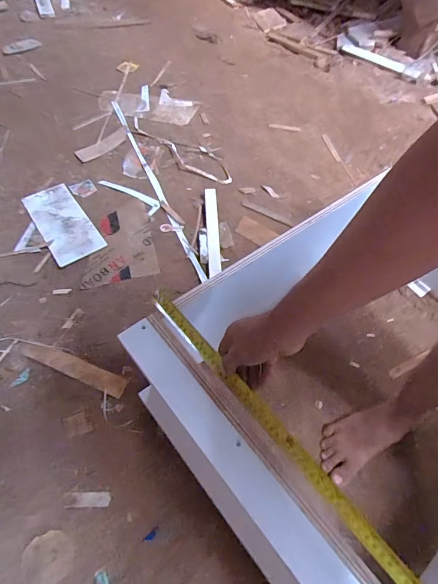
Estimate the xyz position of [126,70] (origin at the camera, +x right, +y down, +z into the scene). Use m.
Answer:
(-0.405, -0.967, 1.619)

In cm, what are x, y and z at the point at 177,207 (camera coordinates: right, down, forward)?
(-12.8, -26.4, 115.5)

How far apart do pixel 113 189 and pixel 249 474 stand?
98.9 centimetres

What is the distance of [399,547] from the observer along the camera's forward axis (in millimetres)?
702

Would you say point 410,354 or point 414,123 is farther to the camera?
point 414,123

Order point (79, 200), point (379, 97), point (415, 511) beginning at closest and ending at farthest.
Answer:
1. point (415, 511)
2. point (79, 200)
3. point (379, 97)

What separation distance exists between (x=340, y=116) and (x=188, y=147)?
2.132 feet

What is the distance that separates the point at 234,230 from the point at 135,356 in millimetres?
638

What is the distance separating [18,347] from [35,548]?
42.4cm

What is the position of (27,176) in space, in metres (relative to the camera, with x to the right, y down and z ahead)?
(-0.621, -0.373, 1.199)

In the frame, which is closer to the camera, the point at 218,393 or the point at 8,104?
the point at 218,393

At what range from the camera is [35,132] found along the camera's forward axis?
1321mm

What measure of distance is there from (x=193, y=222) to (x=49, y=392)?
23.68 inches

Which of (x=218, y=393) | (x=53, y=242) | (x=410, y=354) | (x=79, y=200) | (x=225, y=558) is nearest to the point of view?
(x=218, y=393)

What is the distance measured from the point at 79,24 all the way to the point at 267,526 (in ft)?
7.359

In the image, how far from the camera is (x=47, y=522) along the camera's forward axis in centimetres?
66.4

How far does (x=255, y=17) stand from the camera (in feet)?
6.553

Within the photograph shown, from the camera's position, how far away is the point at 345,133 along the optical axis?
1433 millimetres

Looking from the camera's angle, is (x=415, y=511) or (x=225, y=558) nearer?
(x=225, y=558)

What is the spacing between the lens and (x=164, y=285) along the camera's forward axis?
3.195ft

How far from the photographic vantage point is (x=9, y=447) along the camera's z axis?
73.2cm

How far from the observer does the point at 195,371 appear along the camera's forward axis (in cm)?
53.7

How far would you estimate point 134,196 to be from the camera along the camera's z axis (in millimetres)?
1168
